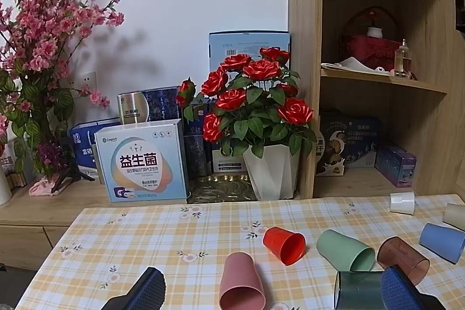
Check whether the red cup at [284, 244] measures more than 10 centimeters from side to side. Nope.
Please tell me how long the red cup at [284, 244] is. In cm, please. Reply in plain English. In the real world, the longest dimension of the red cup at [284, 244] is about 9.0 centimeters.
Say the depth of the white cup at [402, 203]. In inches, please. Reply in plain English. The distance from the camera to the white cup at [402, 203] is 26.3 inches.
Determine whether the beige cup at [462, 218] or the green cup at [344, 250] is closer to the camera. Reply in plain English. Comparing the beige cup at [462, 218] and the green cup at [344, 250], the smaller distance from the camera belongs to the green cup.
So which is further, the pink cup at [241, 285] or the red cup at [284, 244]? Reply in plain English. Out of the pink cup at [241, 285] and the red cup at [284, 244], the one further from the camera is the red cup.
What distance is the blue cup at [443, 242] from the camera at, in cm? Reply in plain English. In camera coordinates, the blue cup at [443, 242] has a depth of 49.7 centimeters.
